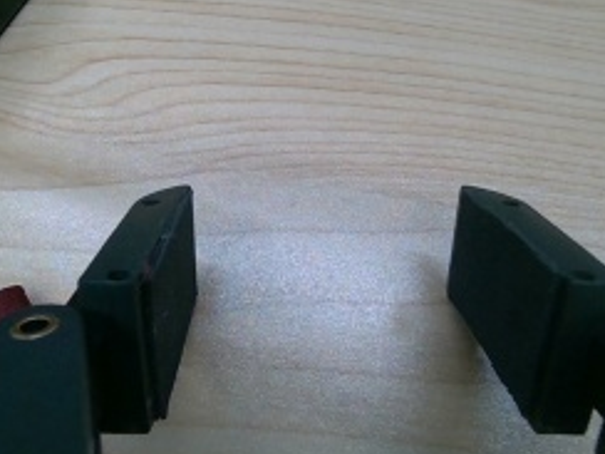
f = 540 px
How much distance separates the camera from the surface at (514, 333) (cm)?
7.6 cm

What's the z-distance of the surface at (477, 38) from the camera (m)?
0.145 m

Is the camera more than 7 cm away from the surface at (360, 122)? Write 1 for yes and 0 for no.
1

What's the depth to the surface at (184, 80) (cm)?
13.4 cm

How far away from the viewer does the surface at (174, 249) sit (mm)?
79 mm

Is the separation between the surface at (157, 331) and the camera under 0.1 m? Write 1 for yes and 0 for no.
1

